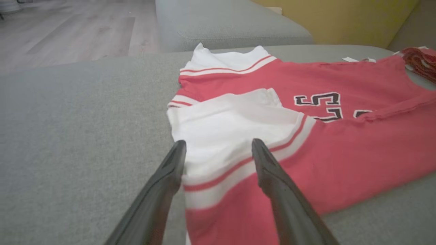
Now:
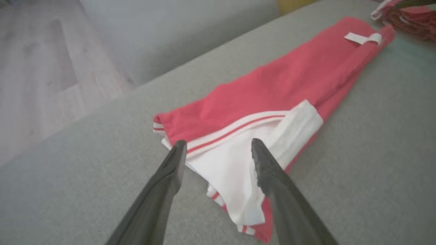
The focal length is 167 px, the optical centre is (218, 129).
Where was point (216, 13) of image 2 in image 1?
[253, 30]
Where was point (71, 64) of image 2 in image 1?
[128, 49]
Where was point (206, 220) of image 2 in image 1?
[151, 127]
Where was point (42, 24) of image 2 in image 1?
[121, 17]
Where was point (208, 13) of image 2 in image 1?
[246, 28]
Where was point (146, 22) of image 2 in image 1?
[193, 21]
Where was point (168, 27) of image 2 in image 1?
[208, 27]
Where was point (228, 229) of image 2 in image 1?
[165, 138]
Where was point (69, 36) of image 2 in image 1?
[136, 31]
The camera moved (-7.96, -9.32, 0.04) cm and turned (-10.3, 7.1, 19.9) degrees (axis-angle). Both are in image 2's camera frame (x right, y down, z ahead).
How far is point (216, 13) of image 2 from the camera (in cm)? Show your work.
Same point in image 1: (253, 30)
Lens distortion: small
Without the rotation = (253, 30) rotated by (10.3, -7.1, -19.9) degrees = (190, -18)
Shift in y = -18 - 13 = -31 px
Pixels from centre = -18 - 129 = -147 px
Depth = (focal length * move down - pixels from centre * move ahead) / shift = (167 * (-9.32) - (-147) * 0.04) / (-31) = (-1556.44 - (-5.88)) / (-31) = -1550.56 / (-31) = 50.0 cm
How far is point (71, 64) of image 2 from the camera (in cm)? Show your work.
Same point in image 1: (128, 49)
Lens distortion: too large to triangulate
Depth: about 100.1 cm
